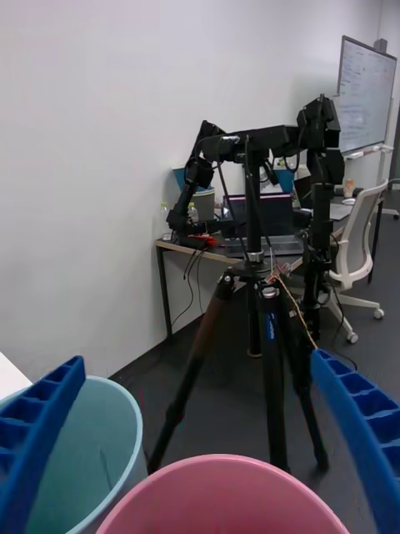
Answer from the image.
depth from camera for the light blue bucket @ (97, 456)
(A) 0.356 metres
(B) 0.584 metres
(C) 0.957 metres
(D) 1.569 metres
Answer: A
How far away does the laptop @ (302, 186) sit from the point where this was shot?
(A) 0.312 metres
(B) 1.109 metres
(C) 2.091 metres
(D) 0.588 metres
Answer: C
